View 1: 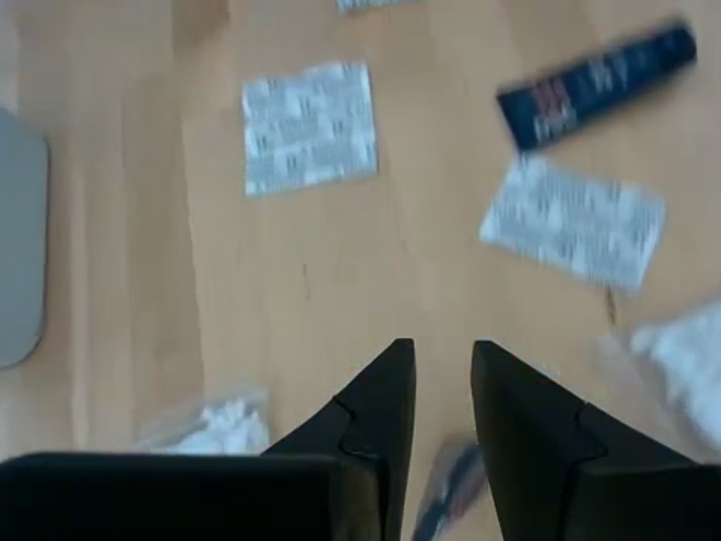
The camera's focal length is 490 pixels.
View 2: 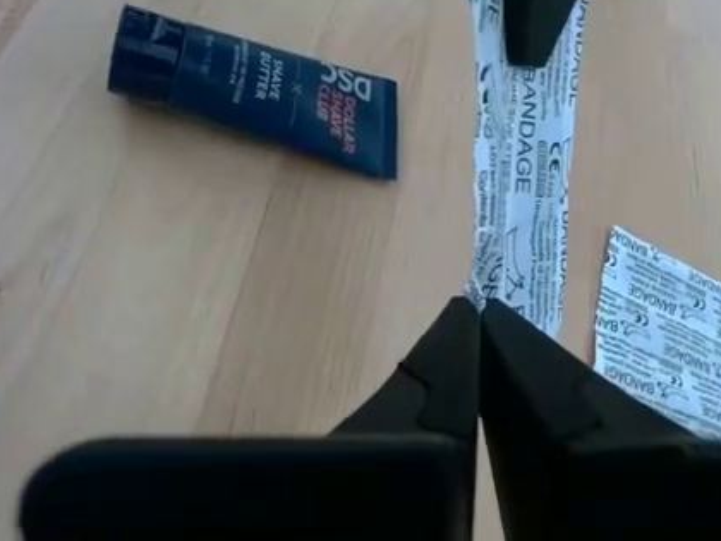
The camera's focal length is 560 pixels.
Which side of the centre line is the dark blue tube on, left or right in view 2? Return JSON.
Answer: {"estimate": "left"}
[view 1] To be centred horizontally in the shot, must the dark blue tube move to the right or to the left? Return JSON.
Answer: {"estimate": "left"}
